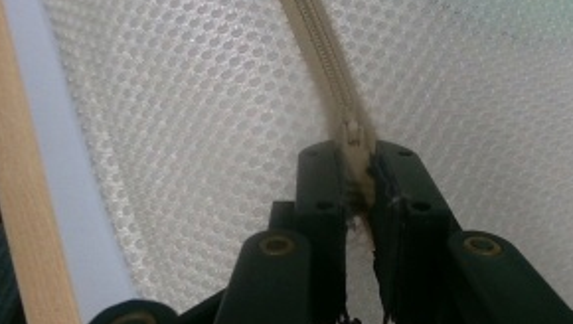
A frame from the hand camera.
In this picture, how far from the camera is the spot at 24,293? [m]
Estimated at 0.159 m.
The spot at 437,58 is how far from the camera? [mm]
Roughly 138 mm.
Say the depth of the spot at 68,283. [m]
I'd estimate 0.150 m.
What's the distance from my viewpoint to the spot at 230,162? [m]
0.114 m from the camera.
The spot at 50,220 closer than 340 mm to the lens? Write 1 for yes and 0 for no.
1
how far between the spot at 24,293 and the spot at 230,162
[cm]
About 10.3 cm, straight-line.
